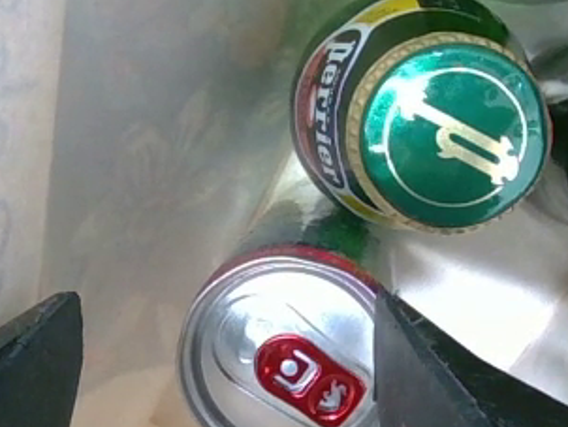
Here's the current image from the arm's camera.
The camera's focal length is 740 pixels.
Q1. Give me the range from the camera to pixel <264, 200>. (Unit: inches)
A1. 11.0 in, roughly.

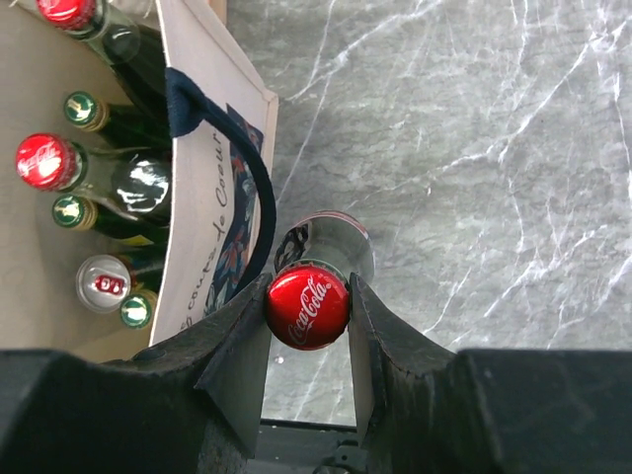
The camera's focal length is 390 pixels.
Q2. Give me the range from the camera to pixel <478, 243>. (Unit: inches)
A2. 17.4 in, roughly.

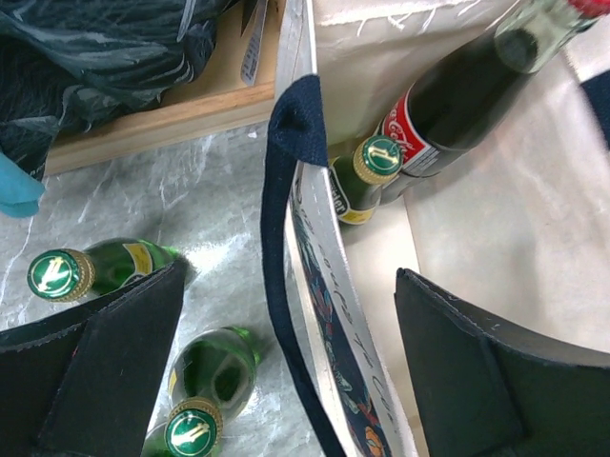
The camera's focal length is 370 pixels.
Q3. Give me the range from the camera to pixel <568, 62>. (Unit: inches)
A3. 7.6 in, roughly.

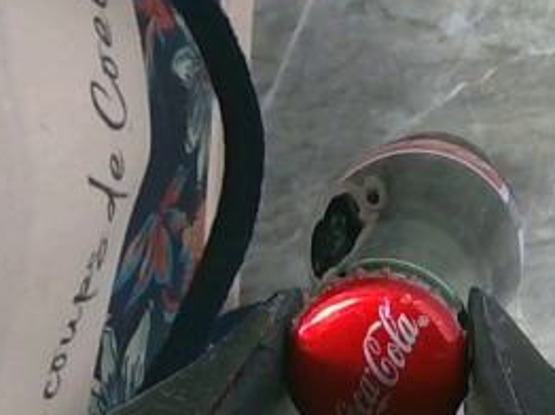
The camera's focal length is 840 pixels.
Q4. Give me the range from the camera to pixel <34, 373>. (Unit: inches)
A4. 8.6 in, roughly.

